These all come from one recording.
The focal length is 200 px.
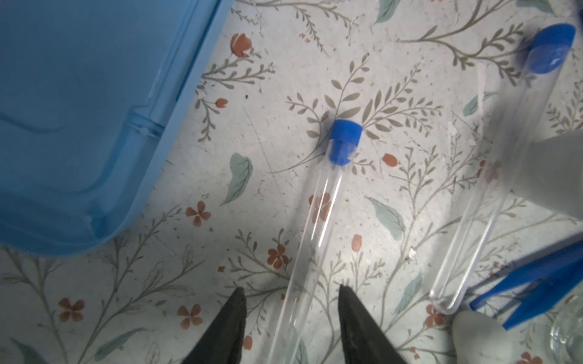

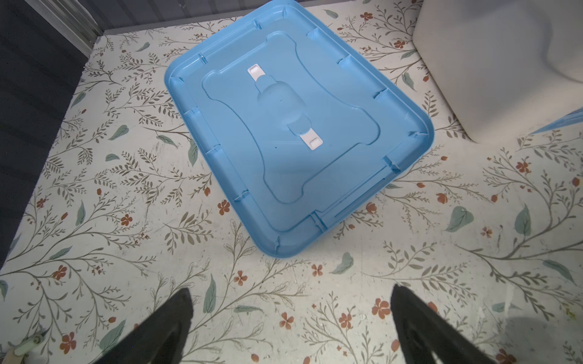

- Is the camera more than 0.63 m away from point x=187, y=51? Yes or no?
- no
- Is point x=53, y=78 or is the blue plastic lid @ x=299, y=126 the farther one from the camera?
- point x=53, y=78
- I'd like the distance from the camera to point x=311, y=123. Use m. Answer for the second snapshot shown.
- 0.270 m
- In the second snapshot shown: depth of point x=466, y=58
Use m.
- 0.212 m
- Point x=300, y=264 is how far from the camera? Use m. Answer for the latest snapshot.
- 0.220 m
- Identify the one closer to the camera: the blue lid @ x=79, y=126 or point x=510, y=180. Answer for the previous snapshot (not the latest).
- the blue lid @ x=79, y=126
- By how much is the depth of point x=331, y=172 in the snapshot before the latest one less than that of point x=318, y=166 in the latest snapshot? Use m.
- 0.132 m
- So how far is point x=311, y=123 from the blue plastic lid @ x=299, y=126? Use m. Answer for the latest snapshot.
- 0.015 m
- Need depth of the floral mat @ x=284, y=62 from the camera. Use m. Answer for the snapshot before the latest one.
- 0.112 m
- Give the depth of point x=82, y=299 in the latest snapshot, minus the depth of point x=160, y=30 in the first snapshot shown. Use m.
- 0.132 m
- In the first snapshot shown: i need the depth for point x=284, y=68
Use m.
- 0.112 m
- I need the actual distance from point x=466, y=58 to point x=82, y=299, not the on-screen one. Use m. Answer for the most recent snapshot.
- 0.486 m
